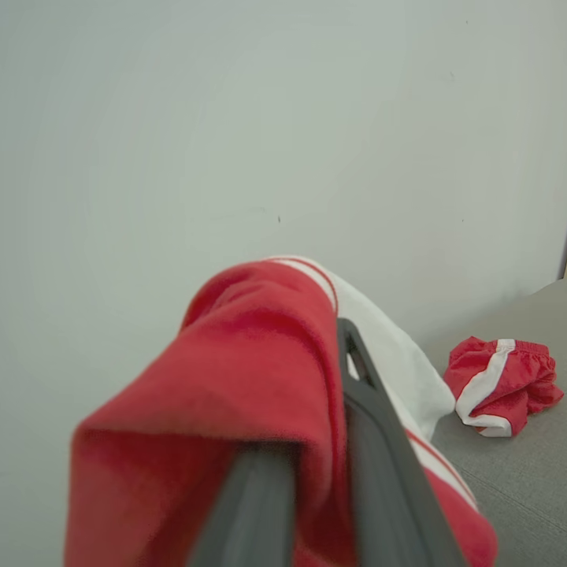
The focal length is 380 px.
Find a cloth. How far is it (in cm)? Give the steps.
Position in the image: (502, 371)
Endpoints: (500, 436), (506, 339)
Size in the image = sqrt((506 - 500)^2 + (436 - 339)^2) = 97 px
True size: about 12.7 cm
Distance = focal length * true size / size in the image = 380 * 12.7 / 97 = 49.8 cm
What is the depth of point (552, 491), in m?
0.427
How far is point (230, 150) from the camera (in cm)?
50.1
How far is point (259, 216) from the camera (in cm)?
55.7
